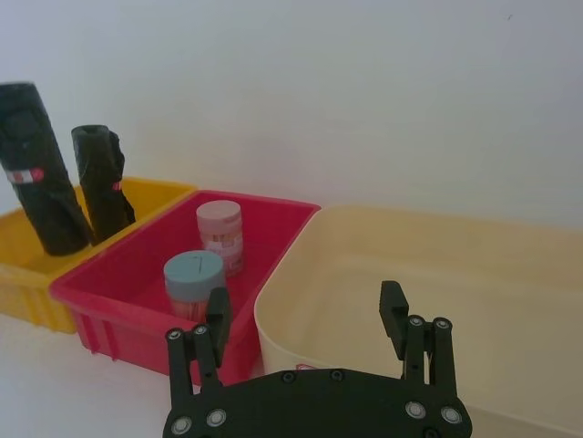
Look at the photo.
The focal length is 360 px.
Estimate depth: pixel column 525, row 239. 39.1 centimetres
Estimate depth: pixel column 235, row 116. 51.0 centimetres
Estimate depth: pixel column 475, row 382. 29.8 centimetres
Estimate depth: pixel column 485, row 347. 33.1 centimetres
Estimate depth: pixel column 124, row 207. 46.7 centimetres
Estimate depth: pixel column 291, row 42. 43.9 centimetres
